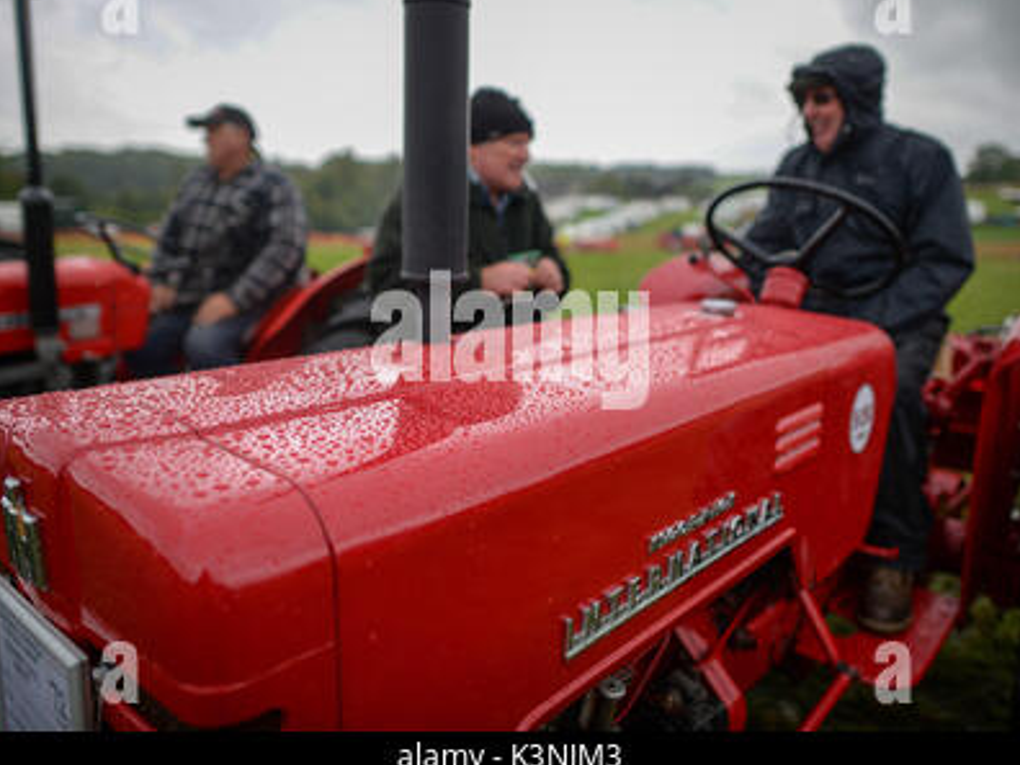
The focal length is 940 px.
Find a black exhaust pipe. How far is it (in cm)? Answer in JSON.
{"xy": [34, 189], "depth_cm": 225.4}
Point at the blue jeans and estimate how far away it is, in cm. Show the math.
Location: (189, 343)
Edges: (124, 356), (258, 318)
Size in the image = √((258 - 124)² + (356 - 318)²) = 139 px
Real size ≈ 44.3 cm
Depth = focal length · real size / size in the image = 940 · 44.3 / 139 = 299.6 cm
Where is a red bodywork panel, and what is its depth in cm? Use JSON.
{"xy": [423, 513], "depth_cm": 108.7}
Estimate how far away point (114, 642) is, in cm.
105.9
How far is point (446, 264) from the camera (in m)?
1.287
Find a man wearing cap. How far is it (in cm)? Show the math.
Location: (861, 256)
Edges: (851, 45), (907, 622)
Size in the image = √((907 - 851)² + (622 - 45)²) = 580 px
Real size ≈ 146.8 cm
Depth = focal length · real size / size in the image = 940 · 146.8 / 580 = 237.9 cm
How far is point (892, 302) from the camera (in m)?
2.322
